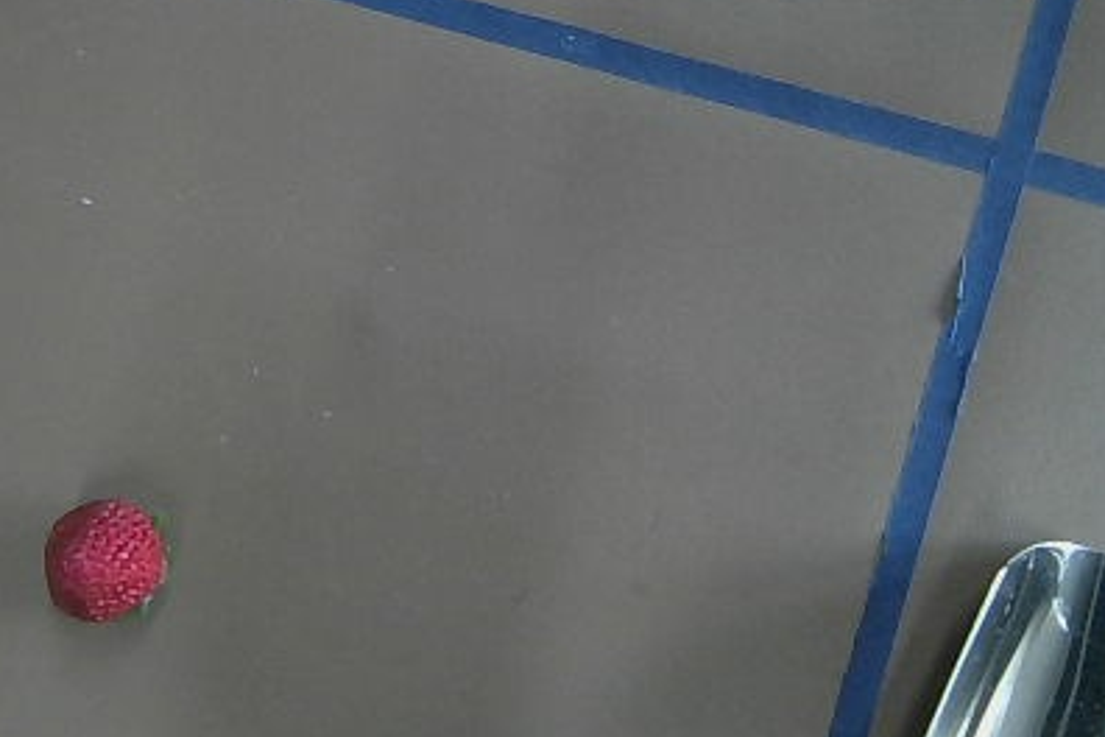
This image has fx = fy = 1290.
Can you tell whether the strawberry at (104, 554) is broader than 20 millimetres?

Yep

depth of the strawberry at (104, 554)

Somewhere near 333 millimetres.

